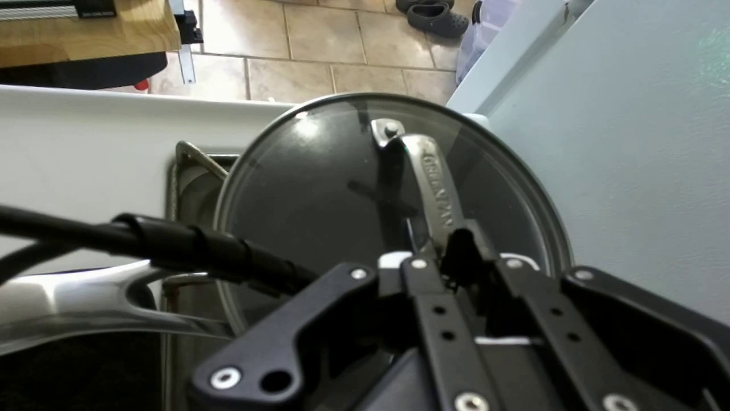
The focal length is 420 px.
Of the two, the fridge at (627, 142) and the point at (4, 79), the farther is the point at (4, 79).
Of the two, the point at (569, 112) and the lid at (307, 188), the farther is the point at (569, 112).
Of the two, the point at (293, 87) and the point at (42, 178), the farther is the point at (293, 87).
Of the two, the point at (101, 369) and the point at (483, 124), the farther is the point at (483, 124).
